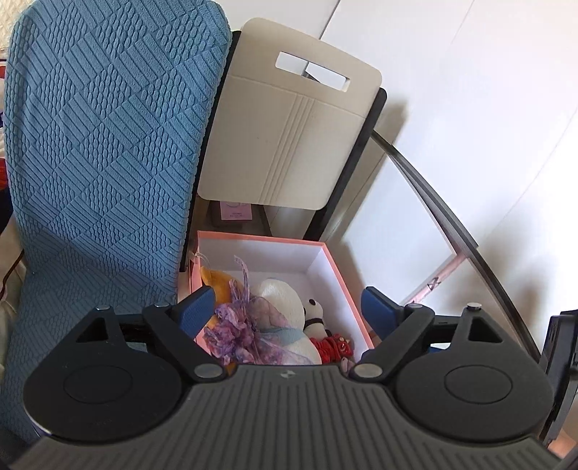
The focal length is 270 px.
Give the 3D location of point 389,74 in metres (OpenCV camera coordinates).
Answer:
(0.305, -0.472, 0.684)

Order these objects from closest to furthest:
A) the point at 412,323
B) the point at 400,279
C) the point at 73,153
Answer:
the point at 412,323 < the point at 73,153 < the point at 400,279

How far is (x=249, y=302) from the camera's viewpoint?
0.46 metres

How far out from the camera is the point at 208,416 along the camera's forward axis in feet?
0.15

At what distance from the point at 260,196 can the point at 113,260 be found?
34.9 cm

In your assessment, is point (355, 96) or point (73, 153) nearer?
point (73, 153)

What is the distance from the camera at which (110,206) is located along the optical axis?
0.41m

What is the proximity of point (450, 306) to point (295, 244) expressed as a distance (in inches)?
15.26

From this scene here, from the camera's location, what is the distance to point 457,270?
0.46 m

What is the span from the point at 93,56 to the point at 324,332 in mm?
675

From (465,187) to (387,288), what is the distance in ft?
0.98

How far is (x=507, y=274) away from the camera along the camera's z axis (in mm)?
359

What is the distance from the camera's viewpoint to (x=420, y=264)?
1.742 feet

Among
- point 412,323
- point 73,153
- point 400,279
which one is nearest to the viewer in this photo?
point 412,323

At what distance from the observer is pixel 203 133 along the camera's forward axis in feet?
1.26

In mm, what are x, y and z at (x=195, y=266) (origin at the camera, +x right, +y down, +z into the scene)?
(-179, 71, 496)

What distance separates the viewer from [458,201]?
0.48 m

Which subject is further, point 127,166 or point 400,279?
point 400,279

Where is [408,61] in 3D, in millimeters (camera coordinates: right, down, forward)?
(342, -481, 609)

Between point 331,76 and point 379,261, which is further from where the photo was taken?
point 379,261

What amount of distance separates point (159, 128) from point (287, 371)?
1.300 ft

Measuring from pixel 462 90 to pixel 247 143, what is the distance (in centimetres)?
49.9

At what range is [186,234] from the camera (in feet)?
1.73
